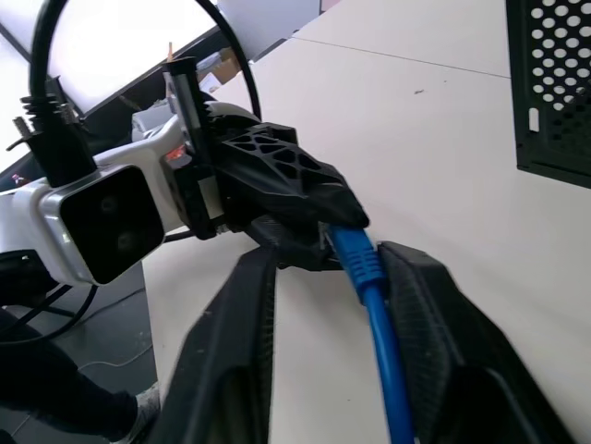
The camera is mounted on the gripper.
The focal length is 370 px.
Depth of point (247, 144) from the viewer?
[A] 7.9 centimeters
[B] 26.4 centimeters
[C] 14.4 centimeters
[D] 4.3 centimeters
[C]
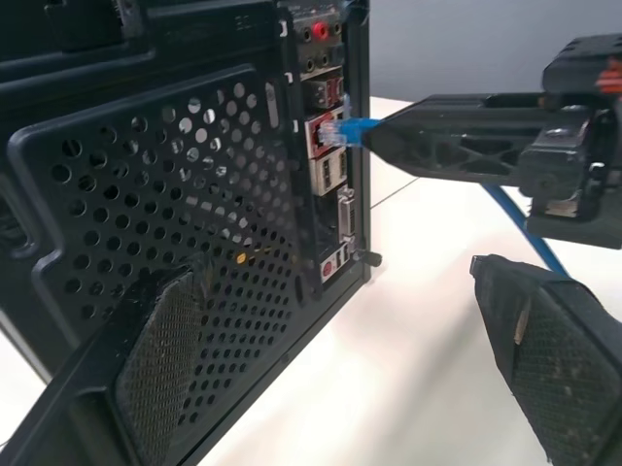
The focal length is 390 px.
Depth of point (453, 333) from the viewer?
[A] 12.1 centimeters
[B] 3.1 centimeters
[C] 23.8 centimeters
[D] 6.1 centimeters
[C]
